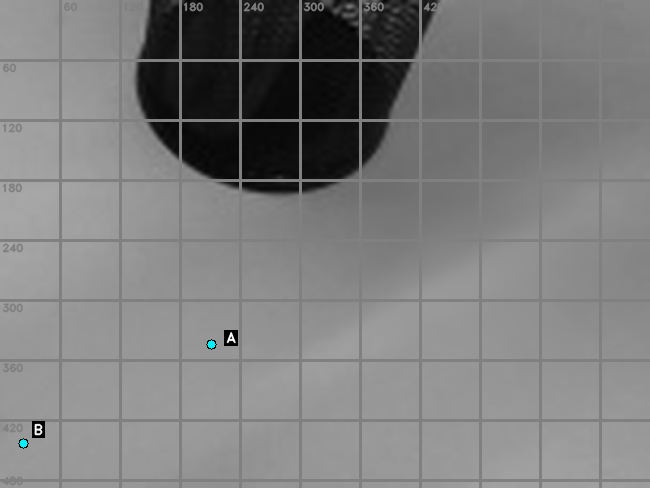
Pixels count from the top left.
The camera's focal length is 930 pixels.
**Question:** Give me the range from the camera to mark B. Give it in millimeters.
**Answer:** Its depth is about 228 millimeters.

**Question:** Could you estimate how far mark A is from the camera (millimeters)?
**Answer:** Depth: 253 millimeters.

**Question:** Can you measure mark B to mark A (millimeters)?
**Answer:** Looks like 55 millimeters.

